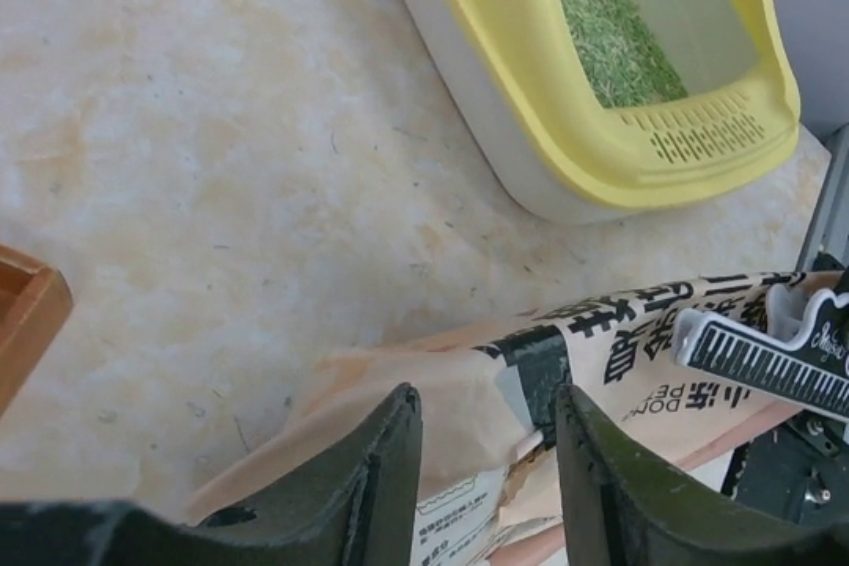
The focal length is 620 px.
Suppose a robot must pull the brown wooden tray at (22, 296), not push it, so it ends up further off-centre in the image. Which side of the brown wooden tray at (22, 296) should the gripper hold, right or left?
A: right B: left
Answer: B
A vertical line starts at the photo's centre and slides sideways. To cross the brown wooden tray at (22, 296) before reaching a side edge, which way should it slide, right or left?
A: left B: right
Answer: A
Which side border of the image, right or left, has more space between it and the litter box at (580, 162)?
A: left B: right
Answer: A
